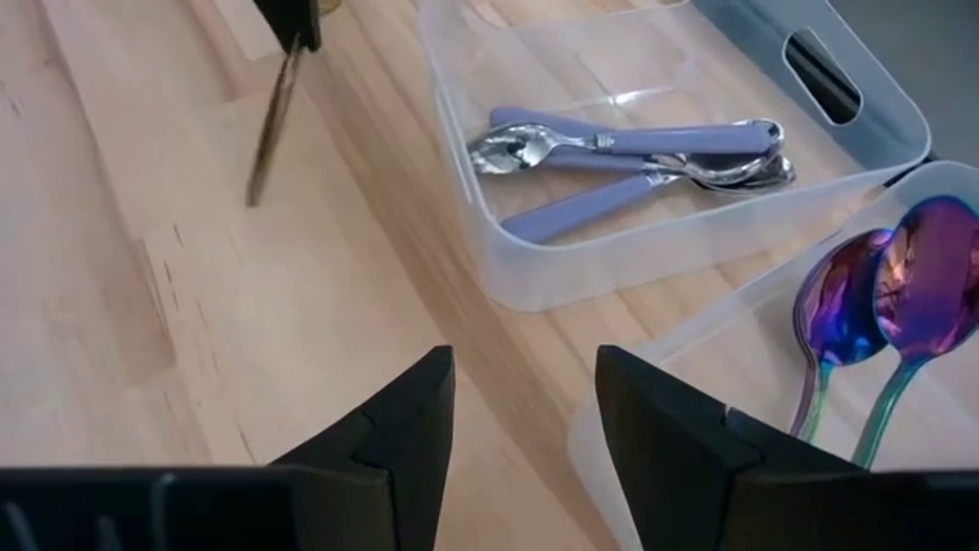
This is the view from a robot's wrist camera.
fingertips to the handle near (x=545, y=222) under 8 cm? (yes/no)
No
